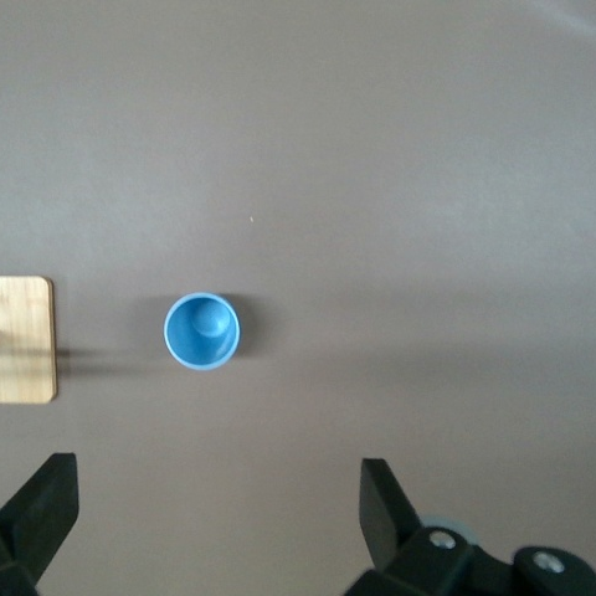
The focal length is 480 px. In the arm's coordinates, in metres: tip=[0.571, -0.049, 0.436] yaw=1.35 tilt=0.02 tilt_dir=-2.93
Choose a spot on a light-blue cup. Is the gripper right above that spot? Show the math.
Light-blue cup: pixel (203, 328)
Spot straight below the gripper: (245, 329)
Offset right in the image ≈ -0.053 m
Offset up in the image ≈ 0.002 m
Image right, in the arm's axes = (cos(yaw), sin(yaw)) = (cos(1.35), sin(1.35)) = (0.219, 0.976)
Image up, in the arm's axes = (-sin(yaw), cos(yaw)) = (-0.976, 0.219)
Move = offset right * image right + offset up * image up = -0.053 * (0.219, 0.976) + 0.002 * (-0.976, 0.219) = (-0.014, -0.051) m
Target = tip + move = (0.571, -0.049) + (-0.014, -0.051) = (0.557, -0.100) m
Distance to move = sqrt((-0.014)^2 + (-0.051)^2) = 0.053 m
Lined up (within 0.02 m)? 0.053 >= 0.02, so no
